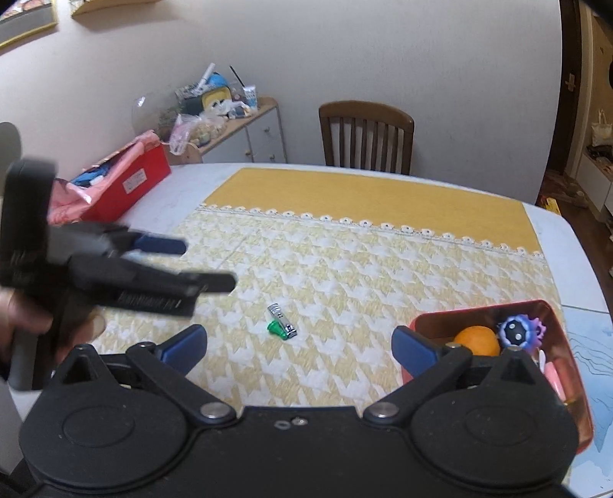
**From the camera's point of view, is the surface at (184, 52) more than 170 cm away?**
Nope.

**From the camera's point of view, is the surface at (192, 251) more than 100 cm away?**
Nope.

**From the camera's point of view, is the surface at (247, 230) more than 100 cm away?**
Nope.

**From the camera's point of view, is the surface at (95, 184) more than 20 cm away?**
Yep.

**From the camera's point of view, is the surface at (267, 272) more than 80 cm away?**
Nope.

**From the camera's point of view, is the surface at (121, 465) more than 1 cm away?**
Yep.

